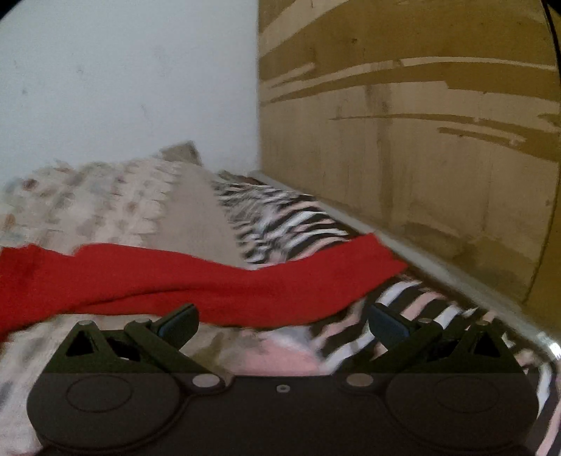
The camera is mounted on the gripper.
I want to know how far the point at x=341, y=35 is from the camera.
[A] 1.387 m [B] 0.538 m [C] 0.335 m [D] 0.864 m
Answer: B
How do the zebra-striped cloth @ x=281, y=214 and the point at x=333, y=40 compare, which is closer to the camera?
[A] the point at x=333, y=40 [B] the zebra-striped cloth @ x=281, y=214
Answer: B
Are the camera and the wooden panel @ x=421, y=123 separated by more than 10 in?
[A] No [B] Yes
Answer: B
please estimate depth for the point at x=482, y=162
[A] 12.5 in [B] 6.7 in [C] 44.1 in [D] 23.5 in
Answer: A
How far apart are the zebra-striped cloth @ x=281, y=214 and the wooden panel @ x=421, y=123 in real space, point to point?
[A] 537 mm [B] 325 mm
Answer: B
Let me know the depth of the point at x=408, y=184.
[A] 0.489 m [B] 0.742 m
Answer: A
